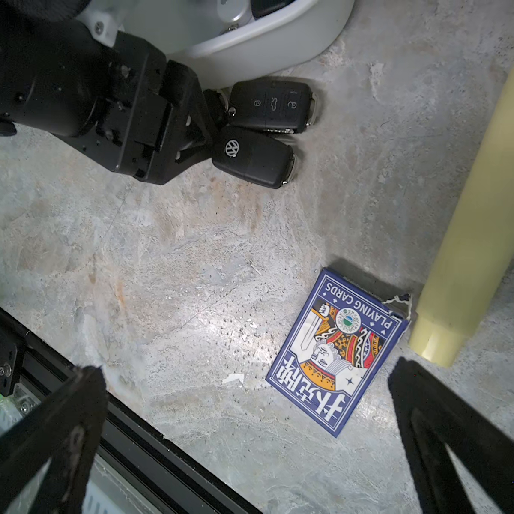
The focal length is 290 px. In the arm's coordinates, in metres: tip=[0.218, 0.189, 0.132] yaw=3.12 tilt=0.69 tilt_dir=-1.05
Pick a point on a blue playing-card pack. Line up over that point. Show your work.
Blue playing-card pack: at (347, 330)
Spot straight below the gripper: (312, 353)
Gap right in the image ≈ 0.023 m
Gap up in the image ≈ 0.015 m
Image right, in the arm's axes = (cos(yaw), sin(yaw)) = (cos(3.12), sin(3.12)) = (-1.000, 0.022)
Image up, in the arm's axes = (-sin(yaw), cos(yaw)) = (-0.022, -1.000)
Move = gap right × image right + gap up × image up = 0.023 × (-1.000, 0.022) + 0.015 × (-0.022, -1.000) = (-0.023, -0.014) m
Goal = tip + move = (0.218, 0.189) + (-0.023, -0.014) = (0.195, 0.175) m
Length of the move = √((-0.023)² + (-0.014)²) = 0.027 m
Lined up to begin with (within 0.02 m)? 0.027 ≥ 0.02, so no
